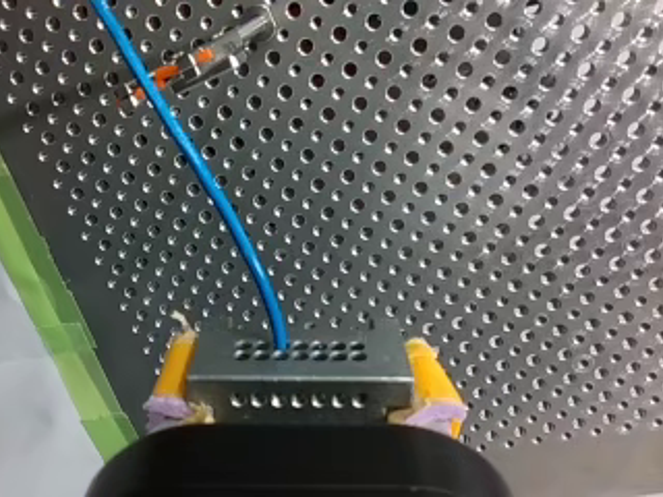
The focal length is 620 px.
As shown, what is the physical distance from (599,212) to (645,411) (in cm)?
15.6

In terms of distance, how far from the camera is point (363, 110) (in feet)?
1.22

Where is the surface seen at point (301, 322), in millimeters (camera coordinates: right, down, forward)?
(-21, 52, 440)

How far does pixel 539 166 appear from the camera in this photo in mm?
373

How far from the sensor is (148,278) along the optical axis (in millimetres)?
439

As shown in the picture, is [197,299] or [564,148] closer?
[564,148]

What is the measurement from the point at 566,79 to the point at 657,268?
13.2 cm

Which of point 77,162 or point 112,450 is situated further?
point 112,450

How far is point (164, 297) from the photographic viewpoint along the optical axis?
1.458 feet

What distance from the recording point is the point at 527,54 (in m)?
0.35

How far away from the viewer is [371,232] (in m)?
0.41

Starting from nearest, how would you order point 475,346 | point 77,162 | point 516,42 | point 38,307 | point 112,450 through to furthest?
point 516,42 → point 77,162 → point 475,346 → point 38,307 → point 112,450

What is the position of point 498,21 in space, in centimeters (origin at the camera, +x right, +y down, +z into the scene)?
(8.8, -12.1, 34.4)

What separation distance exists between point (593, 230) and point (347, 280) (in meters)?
0.15

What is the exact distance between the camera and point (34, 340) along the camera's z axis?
48.0 cm

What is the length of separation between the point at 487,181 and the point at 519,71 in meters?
0.06

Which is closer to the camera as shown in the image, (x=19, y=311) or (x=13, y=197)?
(x=13, y=197)

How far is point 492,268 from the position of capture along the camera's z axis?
1.331ft

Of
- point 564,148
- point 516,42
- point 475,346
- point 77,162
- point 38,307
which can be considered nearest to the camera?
point 516,42

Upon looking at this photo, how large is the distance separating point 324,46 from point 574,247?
0.637ft

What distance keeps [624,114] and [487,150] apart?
0.07m

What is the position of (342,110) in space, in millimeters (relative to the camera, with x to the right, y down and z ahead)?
(7, -81, 372)

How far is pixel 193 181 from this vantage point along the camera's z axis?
401 mm
